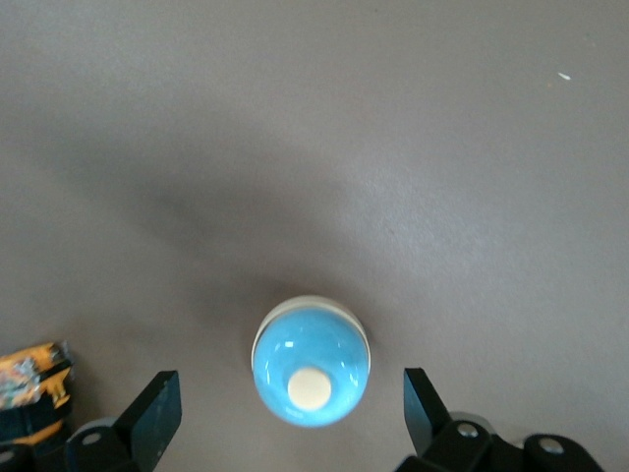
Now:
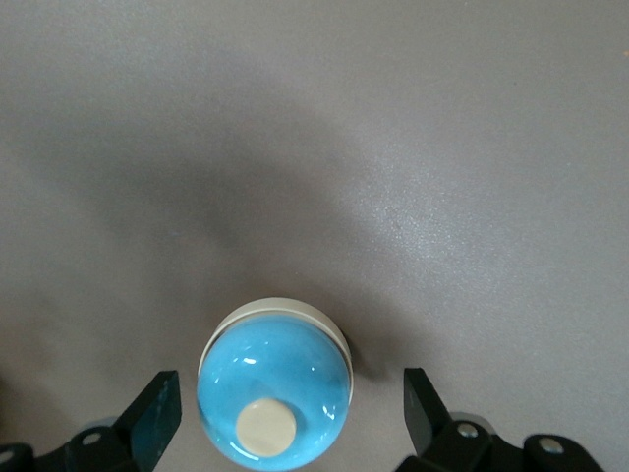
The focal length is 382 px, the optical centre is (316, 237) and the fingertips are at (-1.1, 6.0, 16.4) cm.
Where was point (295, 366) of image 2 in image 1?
[325, 344]
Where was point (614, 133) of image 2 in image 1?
[549, 144]
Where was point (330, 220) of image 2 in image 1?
[339, 233]
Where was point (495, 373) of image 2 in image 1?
[481, 339]
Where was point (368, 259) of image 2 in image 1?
[371, 259]
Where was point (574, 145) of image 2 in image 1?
[520, 156]
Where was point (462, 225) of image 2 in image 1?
[441, 226]
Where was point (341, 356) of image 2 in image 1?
[359, 335]
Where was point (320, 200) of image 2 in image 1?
[331, 218]
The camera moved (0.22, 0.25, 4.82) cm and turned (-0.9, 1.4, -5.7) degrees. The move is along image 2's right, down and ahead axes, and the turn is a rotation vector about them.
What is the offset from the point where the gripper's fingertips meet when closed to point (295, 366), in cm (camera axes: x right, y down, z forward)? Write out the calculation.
Same point in image 1: (325, 344)
Lens distortion: small
Corrected for the turn = (325, 344) rotated by (0.9, -1.4, 5.7) degrees = (305, 337)
Shift in y = 337 - 366 = -29 px
Pixels from centre = 337 - 237 = 100 px
Depth = (focal length · move down - pixels from centre · move ahead) / shift = (382 · 0.25 - 100 · 4.82) / (-29) = (95.5 - 482) / (-29) = -386.5 / (-29) = 13.3 cm
Right of the camera = (x - centre x) · depth / focal length = (295 - 316) · 13.3 / 382 = -0.7 cm
Down from the camera = (y - centre y) · depth / focal length = (366 - 237) · 13.3 / 382 = 4.5 cm
From the fingertips = (right, down, depth) - fingertips = (-0.7, 4.5, 13.3) - (-1.1, 6.0, 16.4) = (0.4, -1.5, -3.1) cm
Between the fingers? no
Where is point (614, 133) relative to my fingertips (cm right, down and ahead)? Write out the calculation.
Same point in image 1: (549, 144)
Lens distortion: small
Corrected for the turn = (549, 144) rotated by (0.9, -1.4, 5.7) degrees = (545, 162)
Shift in x = 545 - 614 = -69 px
Pixels from centre = 545 - 316 = 229 px
Depth = (focal length · move right - pixels from centre · move ahead) / shift = (382 · 0.22 - 229 · 4.82) / (-69) = (84.04 - 1103.78) / (-69) = -1019.74 / (-69) = 14.8 cm
Right of the camera ≈ 11.7 cm
Down from the camera ≈ -4.1 cm
From the fingertips = (right, down, depth) - fingertips = (11.7, -4.1, 14.8) - (-1.1, 6.0, 16.4) = (12.8, -10.1, -1.6) cm
Between the fingers? no
